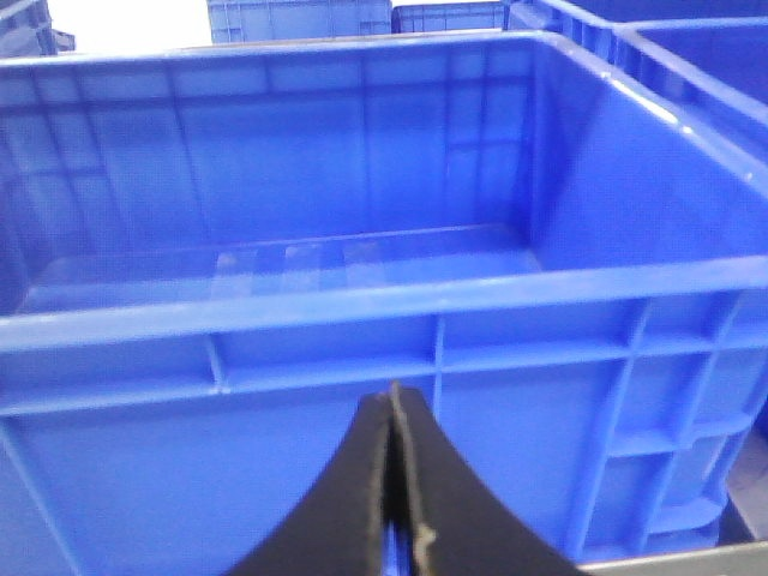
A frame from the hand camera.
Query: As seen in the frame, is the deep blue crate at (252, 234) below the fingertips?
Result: No.
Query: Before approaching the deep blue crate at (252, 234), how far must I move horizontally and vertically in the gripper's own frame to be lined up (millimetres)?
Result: Left 115 millimetres / down 73 millimetres.
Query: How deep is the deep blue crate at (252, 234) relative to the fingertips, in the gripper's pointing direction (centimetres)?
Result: 38.3 centimetres.
